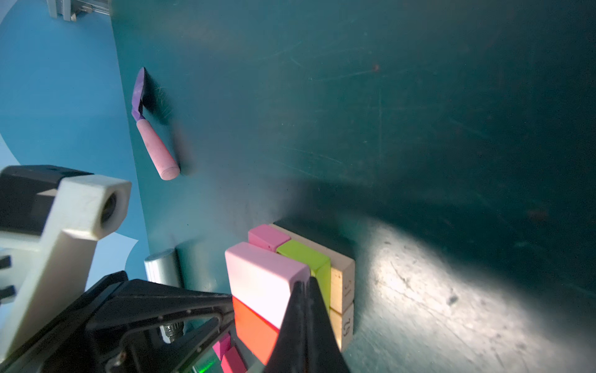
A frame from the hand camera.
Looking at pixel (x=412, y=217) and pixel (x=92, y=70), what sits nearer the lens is pixel (x=412, y=217).
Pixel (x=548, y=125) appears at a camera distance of 65 mm.
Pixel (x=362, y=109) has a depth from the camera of 106 mm.
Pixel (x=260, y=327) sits 115 mm from the camera.
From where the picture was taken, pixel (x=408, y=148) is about 94 mm away.
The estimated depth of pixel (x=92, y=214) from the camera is 112 mm.
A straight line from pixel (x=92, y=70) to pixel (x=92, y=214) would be 569 mm long.
